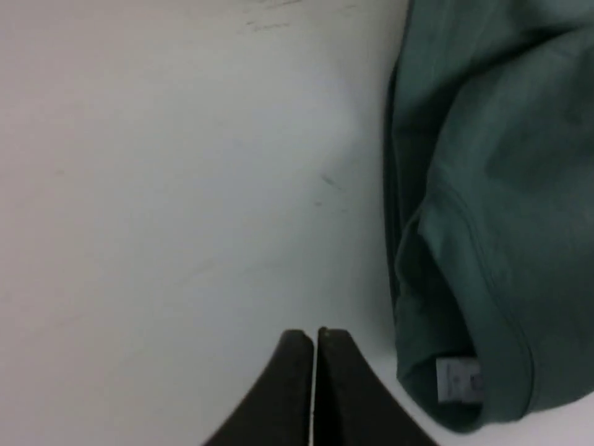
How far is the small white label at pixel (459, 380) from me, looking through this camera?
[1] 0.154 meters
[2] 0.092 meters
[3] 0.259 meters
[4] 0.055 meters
3
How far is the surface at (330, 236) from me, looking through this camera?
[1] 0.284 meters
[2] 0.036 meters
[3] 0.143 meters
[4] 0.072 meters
1
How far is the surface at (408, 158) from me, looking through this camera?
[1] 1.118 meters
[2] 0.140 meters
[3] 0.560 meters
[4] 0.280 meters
4
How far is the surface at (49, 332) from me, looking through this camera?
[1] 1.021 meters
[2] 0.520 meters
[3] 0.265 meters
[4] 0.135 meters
3
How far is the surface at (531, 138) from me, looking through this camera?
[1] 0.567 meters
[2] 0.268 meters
2
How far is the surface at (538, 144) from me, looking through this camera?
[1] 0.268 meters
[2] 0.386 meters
1
